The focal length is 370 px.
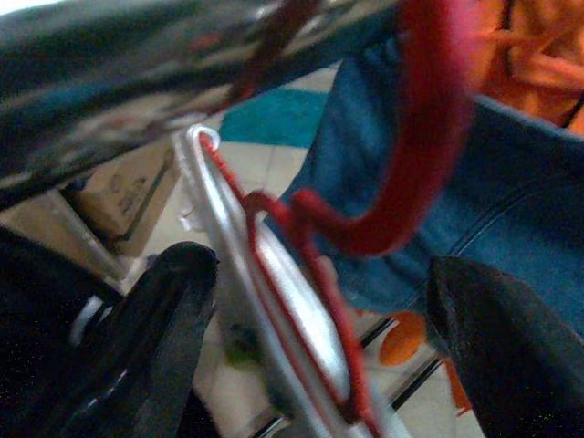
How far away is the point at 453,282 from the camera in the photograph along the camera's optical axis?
0.087m

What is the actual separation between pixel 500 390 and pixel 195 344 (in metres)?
0.065

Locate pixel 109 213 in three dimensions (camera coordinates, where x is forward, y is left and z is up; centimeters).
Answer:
(88.4, 44.3, 1.6)

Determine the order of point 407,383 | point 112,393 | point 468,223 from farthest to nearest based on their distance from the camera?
point 407,383, point 468,223, point 112,393

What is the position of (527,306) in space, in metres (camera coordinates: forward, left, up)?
(0.069, -0.044, -0.016)

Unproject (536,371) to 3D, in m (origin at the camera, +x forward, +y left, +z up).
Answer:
(0.061, -0.040, -0.025)

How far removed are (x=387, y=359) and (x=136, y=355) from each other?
84.5cm

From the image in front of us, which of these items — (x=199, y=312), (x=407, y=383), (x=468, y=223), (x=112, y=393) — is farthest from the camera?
(x=407, y=383)

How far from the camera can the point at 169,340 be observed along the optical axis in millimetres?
70

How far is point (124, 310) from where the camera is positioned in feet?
0.231

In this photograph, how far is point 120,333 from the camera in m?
0.065

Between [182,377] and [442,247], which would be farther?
[442,247]

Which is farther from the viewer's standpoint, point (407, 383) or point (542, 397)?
point (407, 383)

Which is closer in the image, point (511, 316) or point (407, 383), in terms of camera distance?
point (511, 316)

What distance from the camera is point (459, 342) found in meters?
0.083

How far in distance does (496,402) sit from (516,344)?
0.041 ft

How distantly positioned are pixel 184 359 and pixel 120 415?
0.074ft

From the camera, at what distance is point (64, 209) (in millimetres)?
658

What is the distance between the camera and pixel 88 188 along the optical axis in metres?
0.839

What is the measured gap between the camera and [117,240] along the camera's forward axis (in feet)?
3.197

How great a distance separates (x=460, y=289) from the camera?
8.4cm
